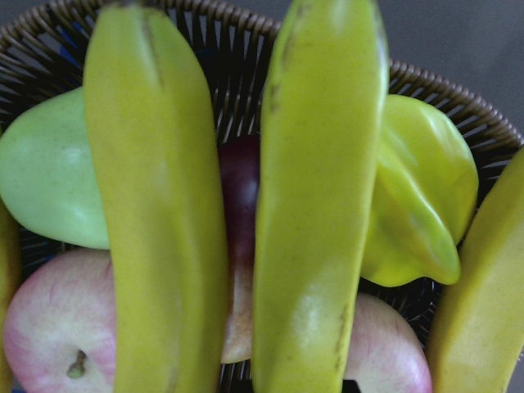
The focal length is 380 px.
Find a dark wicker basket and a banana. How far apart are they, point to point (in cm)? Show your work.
Dark wicker basket: pixel (44, 42), depth ≈ 16.2 cm
Banana: pixel (151, 137), depth ≈ 10.6 cm
Offset across the image ≈ 8.0 cm
Depth offset = 16.2 − 10.6 = 5.6 cm
Total distance = √(offset across the image² + depth offset²) = √(8.0² + 5.6²) = 9.8 cm
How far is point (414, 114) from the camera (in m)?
0.14
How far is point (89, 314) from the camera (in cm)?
16.0
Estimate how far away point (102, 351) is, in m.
0.16
